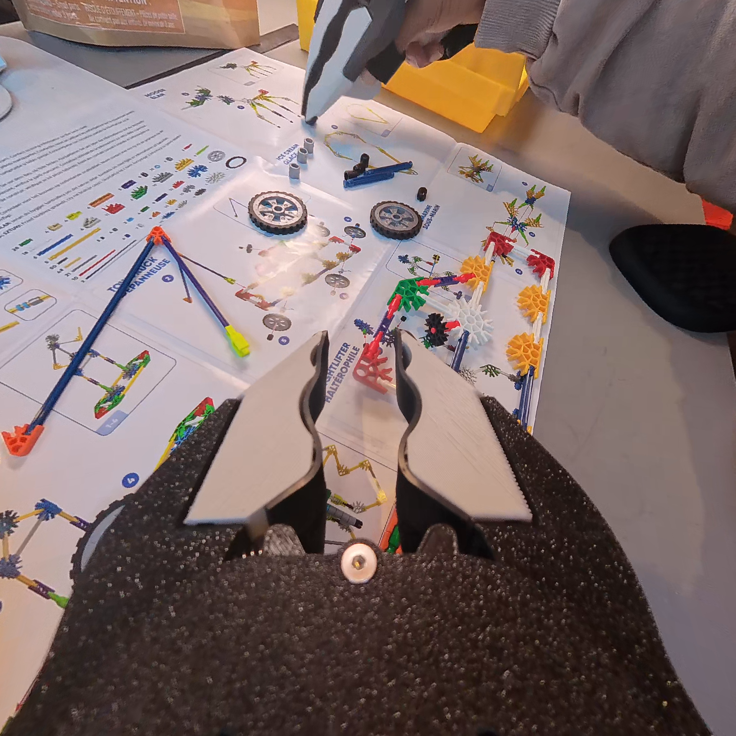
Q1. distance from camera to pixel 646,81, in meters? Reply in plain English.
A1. Measured from the camera, pixel 646,81 is 0.239 meters away.

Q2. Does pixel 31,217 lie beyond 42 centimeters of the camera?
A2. No.

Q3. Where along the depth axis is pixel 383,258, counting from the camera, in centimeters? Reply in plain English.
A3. Seen from the camera, pixel 383,258 lies at a depth of 25.1 centimeters.

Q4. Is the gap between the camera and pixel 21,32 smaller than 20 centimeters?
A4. No.

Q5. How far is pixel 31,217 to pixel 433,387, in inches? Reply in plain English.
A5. Pixel 433,387 lies at a distance from pixel 31,217 of about 11.3 inches.

